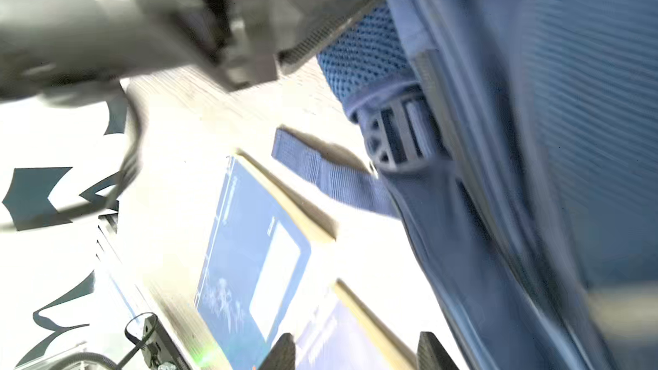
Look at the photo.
The thin blue book at (263, 236) is at a depth of 9.2 inches.
Relative to the jaws, the side-to-side position of the thin blue book at (263, 236) is 3.1 inches left.
